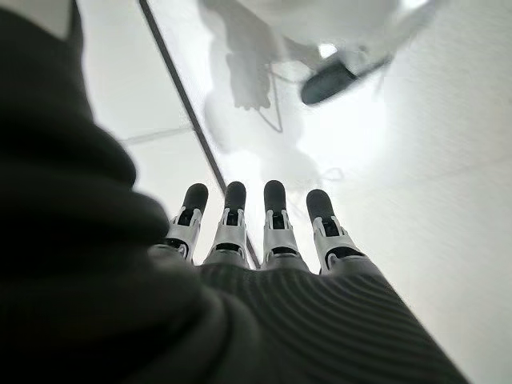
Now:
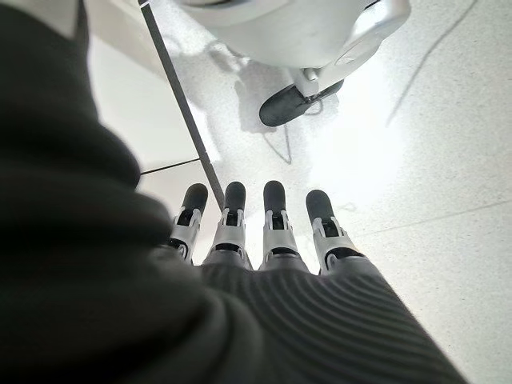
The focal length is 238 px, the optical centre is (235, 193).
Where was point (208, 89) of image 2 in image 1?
[198, 59]
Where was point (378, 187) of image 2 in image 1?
[365, 155]
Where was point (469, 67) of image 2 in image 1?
[455, 33]
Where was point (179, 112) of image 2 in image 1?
[171, 84]
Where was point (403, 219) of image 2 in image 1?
[388, 184]
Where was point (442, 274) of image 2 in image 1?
[423, 235]
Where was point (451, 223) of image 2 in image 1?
[432, 187]
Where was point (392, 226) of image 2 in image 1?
[377, 191]
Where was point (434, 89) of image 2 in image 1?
[420, 55]
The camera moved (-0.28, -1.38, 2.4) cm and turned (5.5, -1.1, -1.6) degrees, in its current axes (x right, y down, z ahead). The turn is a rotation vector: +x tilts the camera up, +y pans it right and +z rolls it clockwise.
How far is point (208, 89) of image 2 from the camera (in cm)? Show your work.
Same point in image 1: (198, 59)
Lens distortion: small
Corrected for the turn = (198, 59) rotated by (-5.5, 1.1, 1.6) degrees = (208, 87)
Parallax in y = 87 − 89 = -2 px, too small to triangulate
Depth ≈ 56.6 cm
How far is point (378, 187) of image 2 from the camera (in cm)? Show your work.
Same point in image 1: (365, 155)
Lens distortion: small
Corrected for the turn = (365, 155) rotated by (-5.5, 1.1, 1.6) degrees = (370, 182)
Parallax in x = 370 − 378 = -8 px, too small to triangulate
Depth ≈ 52.1 cm
